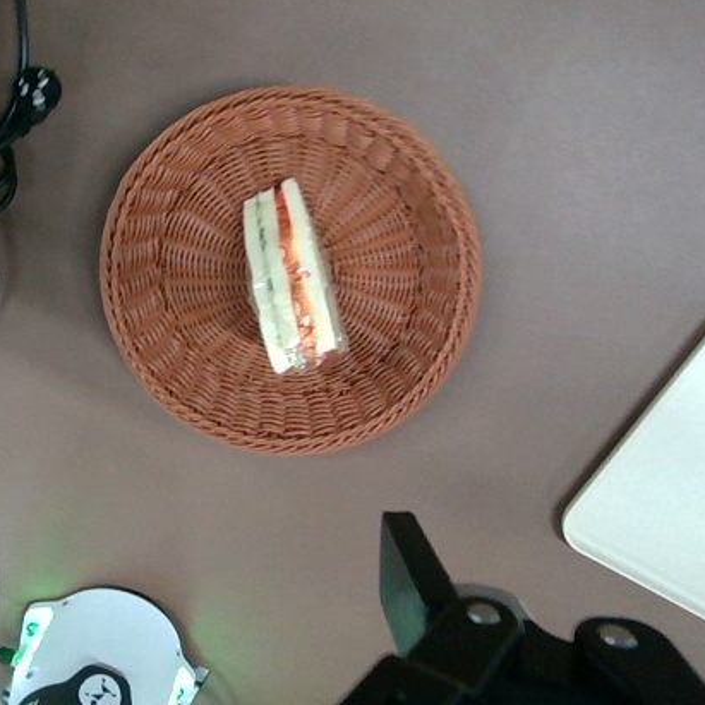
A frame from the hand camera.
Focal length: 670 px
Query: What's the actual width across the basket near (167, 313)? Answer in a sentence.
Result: The true width of the basket near (167, 313) is 11.5 in.
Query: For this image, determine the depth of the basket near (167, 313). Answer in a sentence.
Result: The range from the camera to the basket near (167, 313) is 22.3 in.
